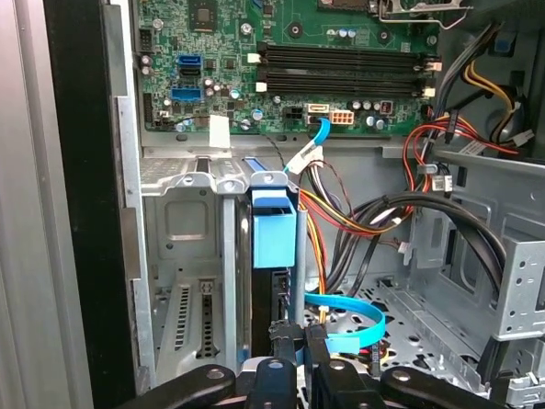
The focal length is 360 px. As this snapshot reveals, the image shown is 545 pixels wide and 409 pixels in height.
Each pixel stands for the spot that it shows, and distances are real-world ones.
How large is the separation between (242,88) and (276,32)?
0.051 metres

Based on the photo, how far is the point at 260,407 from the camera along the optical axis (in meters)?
0.085

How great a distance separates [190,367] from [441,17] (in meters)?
0.318

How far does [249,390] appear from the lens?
0.105 meters

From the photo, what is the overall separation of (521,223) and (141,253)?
0.228m

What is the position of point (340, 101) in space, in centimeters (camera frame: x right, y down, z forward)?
(5.7, -8.6, 30.5)

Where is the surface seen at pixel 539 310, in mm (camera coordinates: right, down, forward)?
(156, 62, 210)

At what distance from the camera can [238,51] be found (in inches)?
11.15

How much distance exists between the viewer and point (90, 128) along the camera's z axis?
135 millimetres

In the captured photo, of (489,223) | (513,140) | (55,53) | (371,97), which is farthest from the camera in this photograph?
(513,140)

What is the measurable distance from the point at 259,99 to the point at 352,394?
0.803 ft

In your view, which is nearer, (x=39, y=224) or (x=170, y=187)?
(x=170, y=187)

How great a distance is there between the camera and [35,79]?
0.279m

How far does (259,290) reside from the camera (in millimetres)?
186

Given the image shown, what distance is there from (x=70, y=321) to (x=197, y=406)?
0.963 feet

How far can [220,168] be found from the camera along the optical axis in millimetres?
212

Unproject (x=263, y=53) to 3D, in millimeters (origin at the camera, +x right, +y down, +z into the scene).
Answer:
(-7, -113, 273)

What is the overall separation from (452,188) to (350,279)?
127 millimetres

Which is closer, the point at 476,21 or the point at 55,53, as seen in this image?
the point at 55,53

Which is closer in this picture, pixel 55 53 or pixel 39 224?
pixel 55 53

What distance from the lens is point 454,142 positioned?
0.310 meters

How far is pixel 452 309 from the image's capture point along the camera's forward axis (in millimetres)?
301

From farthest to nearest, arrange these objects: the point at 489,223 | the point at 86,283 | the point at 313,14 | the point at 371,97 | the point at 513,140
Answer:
1. the point at 513,140
2. the point at 371,97
3. the point at 313,14
4. the point at 489,223
5. the point at 86,283
